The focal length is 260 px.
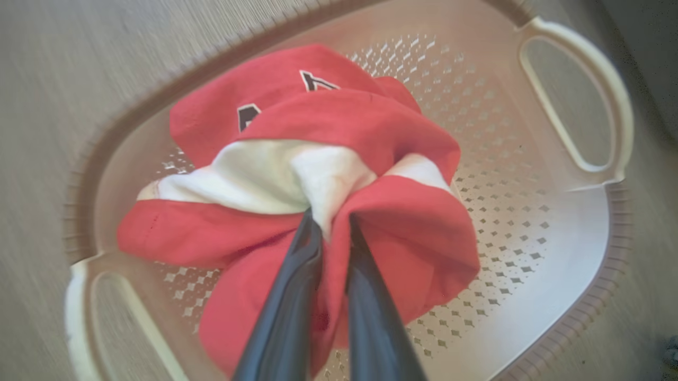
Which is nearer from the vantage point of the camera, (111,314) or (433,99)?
(433,99)

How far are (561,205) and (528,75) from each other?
95 millimetres

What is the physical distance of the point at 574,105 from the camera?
1.127ft

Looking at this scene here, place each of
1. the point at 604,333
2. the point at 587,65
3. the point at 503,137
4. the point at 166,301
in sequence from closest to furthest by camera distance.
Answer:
the point at 587,65
the point at 166,301
the point at 503,137
the point at 604,333

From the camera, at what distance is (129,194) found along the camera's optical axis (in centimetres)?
14.4

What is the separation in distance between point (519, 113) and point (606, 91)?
0.171 feet

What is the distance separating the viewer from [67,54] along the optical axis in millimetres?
263

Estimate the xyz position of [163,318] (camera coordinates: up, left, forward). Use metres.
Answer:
(-0.088, 0.110, 0.161)

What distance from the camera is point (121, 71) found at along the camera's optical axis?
0.270 meters

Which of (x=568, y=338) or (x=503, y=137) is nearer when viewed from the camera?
(x=568, y=338)

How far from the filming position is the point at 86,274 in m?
0.128

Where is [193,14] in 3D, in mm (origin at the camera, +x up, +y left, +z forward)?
(188, 159, 282)

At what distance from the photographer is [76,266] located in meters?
0.125

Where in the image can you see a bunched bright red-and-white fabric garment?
(365, 119)

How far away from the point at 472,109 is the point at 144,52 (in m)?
0.334

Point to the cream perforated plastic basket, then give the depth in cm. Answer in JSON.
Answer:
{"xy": [535, 264], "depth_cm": 18.7}

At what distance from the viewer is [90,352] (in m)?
0.114

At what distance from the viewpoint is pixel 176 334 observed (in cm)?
16.3

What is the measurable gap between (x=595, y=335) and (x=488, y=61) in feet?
1.346
